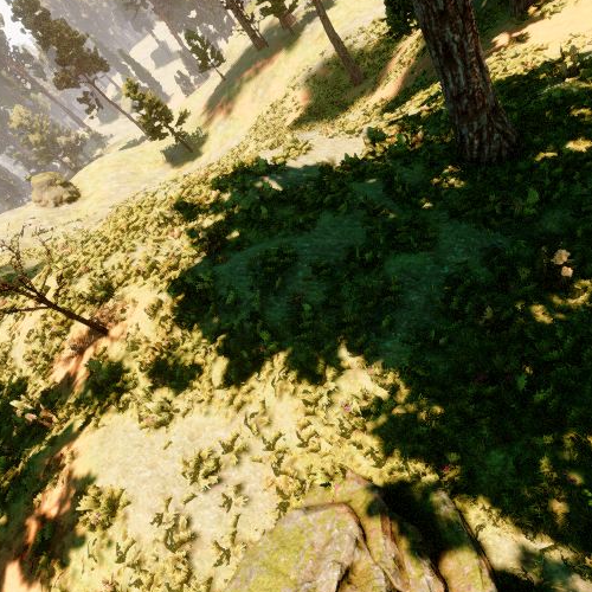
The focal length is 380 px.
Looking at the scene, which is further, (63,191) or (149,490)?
(63,191)

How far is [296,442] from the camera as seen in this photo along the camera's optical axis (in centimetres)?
647

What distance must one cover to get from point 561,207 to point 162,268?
9410 mm

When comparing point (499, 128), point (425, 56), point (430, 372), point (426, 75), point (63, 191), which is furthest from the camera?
point (63, 191)

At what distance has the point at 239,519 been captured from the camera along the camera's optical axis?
580cm

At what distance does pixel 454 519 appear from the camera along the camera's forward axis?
477 cm

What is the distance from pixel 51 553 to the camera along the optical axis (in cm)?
618

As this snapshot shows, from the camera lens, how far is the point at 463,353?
21.8 feet

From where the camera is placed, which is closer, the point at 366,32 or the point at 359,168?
the point at 359,168

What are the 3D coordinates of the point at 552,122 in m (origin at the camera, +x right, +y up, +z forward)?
(6.00, 4.03, 9.55)

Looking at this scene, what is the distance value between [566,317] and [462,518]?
3795 millimetres

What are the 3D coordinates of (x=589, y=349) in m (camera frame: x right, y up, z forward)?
(4.38, -0.83, 5.86)

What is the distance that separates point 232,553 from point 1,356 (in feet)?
33.8

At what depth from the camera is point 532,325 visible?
6536 millimetres

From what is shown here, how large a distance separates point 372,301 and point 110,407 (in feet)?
20.0

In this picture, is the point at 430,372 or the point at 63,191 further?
the point at 63,191

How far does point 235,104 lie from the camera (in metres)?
40.4

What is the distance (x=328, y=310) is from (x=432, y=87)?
14.3 meters

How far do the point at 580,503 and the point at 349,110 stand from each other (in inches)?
1080

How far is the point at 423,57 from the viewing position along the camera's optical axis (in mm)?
21674

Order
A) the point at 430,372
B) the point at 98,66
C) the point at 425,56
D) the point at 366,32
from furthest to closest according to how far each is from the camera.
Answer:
1. the point at 98,66
2. the point at 366,32
3. the point at 425,56
4. the point at 430,372

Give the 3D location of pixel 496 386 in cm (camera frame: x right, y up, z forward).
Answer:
(295, -136, 567)

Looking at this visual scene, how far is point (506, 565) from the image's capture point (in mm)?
4537
